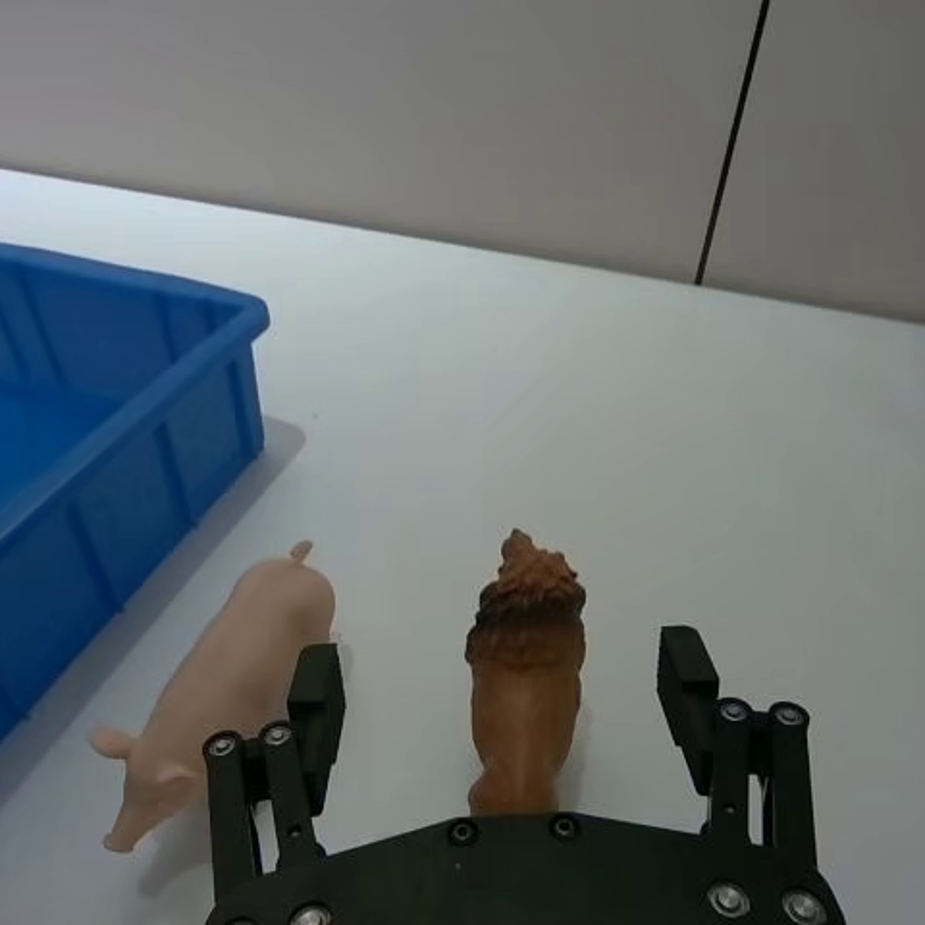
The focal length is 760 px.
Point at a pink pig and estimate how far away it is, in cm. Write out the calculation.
Position in the image: (232, 685)
Edge pixels: (123, 796), (326, 580)
Size in the image = sqrt((326 - 123)^2 + (796 - 580)^2) = 296 px
Real size ≈ 8.1 cm
Depth = focal length * real size / size in the image = 760 * 8.1 / 296 = 20.8 cm
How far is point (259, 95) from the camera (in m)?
0.514
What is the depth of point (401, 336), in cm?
43.7
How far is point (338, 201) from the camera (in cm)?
54.9
